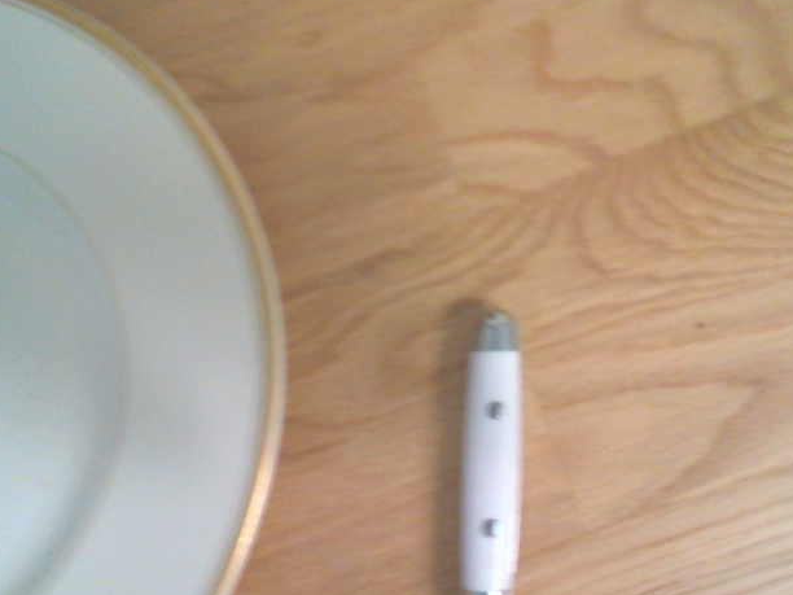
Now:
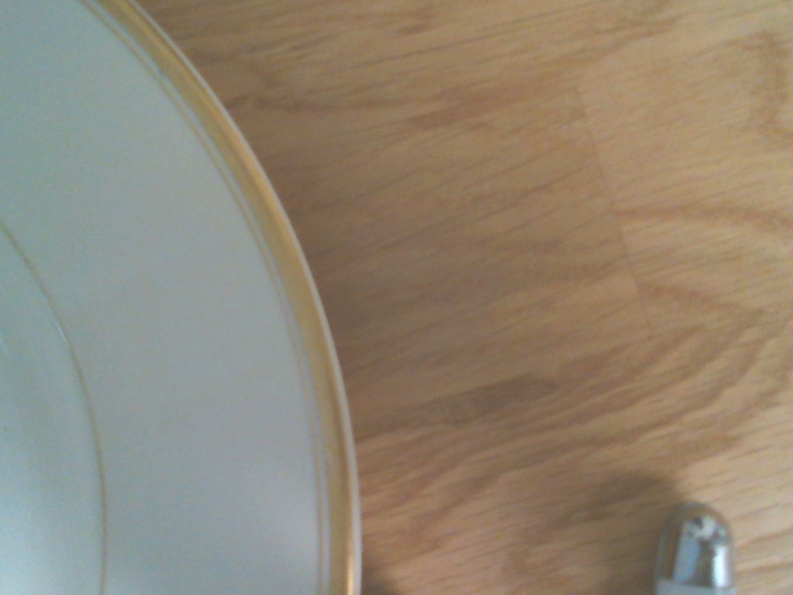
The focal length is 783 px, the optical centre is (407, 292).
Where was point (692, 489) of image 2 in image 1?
[495, 303]
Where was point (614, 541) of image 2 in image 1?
[452, 344]
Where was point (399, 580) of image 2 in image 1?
[314, 381]
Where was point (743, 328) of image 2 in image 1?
[520, 201]
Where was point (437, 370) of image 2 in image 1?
[329, 250]
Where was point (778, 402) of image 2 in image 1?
[546, 245]
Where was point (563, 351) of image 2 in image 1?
[408, 229]
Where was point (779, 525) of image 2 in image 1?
[554, 322]
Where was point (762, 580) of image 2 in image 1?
[547, 357]
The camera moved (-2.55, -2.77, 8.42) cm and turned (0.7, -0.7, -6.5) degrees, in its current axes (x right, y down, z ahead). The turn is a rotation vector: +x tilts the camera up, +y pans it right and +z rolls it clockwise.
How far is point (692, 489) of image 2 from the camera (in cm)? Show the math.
In image 1: (495, 303)
Lens distortion: small
With the camera's turn undone = (495, 303) rotated by (-0.7, 0.7, 6.5) degrees = (502, 323)
Shift in x = 502 − 692 = -190 px
Pixels from centre = 502 − 407 = 95 px
Depth = (focal length × move right − pixels from centre × move ahead) / shift = (783 × (-2.55) − 95 × 8.42) / (-190) = (-1996.65 − 799.9) / (-190) = -2796.55 / (-190) = 14.7 cm
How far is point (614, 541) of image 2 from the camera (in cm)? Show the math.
In image 1: (452, 344)
Lens distortion: small
With the camera's turn undone = (452, 344) rotated by (-0.7, 0.7, 6.5) degrees = (455, 359)
Shift in y = 359 − 541 = -182 px
Pixels from centre = 359 − 292 = 67 px
Depth = (focal length × move down − pixels from centre × move ahead) / shift = (783 × (-2.77) − 67 × 8.42) / (-182) = (-2168.91 − 564.14) / (-182) = -2733.05 / (-182) = 15.0 cm
